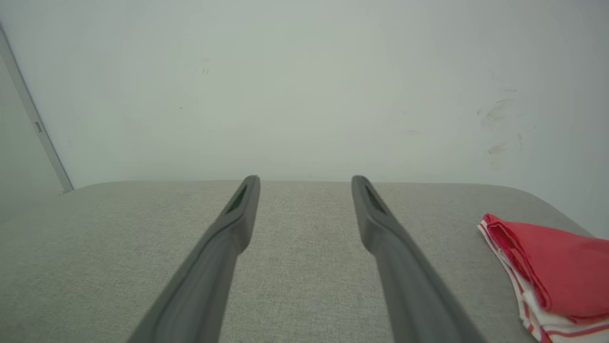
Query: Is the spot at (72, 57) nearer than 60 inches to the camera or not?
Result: Yes
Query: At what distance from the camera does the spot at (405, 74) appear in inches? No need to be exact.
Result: 22 inches
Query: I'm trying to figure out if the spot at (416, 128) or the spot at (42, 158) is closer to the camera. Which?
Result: The spot at (416, 128)
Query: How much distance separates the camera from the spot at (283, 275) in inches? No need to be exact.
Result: 11 inches
